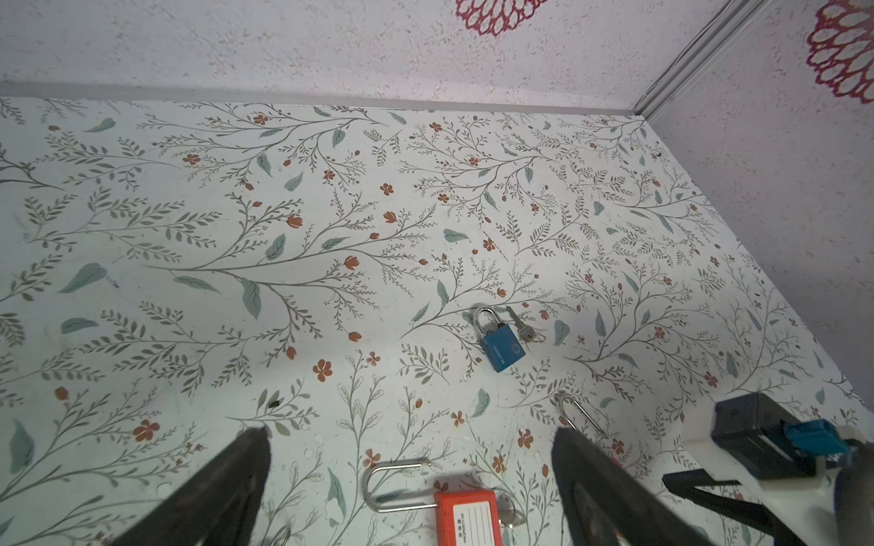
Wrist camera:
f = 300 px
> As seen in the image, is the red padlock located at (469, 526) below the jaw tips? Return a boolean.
True.
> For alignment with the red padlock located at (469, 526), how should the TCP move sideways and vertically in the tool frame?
Roughly 4.6 cm to the right and 17.6 cm down.
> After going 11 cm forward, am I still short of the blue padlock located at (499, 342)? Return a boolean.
true
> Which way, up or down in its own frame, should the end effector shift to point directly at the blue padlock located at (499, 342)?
In the gripper frame, pointing straight at the blue padlock located at (499, 342) requires the gripper to move down.
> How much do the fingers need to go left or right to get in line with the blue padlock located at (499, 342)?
My estimate is 9.2 cm to the right.
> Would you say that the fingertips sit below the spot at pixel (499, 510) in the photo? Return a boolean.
False.
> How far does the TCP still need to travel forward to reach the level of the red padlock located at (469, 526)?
Something like 6.3 cm.
